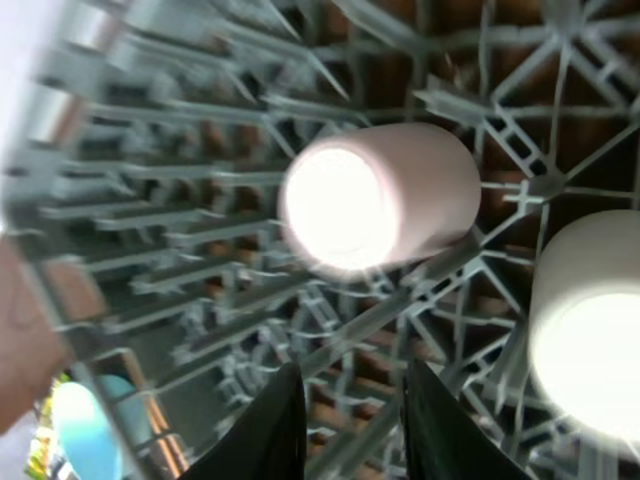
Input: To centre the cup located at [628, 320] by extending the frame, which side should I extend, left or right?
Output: right
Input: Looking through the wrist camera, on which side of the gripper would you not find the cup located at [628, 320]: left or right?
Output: left
